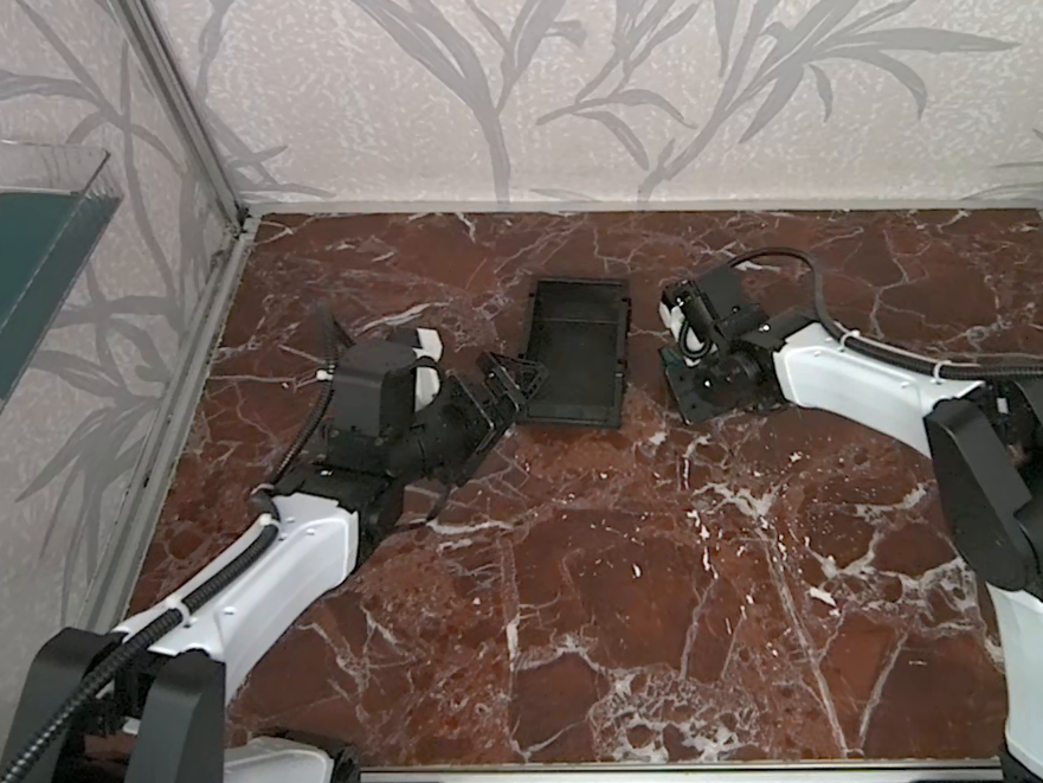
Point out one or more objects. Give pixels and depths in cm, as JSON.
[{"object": "black rectangular plastic bin", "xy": [538, 386], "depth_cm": 81.7}]
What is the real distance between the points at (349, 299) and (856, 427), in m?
0.66
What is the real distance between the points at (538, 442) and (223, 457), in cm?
35.6
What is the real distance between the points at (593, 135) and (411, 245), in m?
0.29
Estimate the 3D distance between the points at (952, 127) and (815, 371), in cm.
64.3
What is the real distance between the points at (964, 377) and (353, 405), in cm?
44.7
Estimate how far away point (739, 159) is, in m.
1.23
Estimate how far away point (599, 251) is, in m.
1.19
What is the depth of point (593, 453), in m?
0.99
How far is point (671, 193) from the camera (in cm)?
126.7
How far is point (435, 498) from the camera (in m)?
0.96
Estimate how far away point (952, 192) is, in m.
1.28
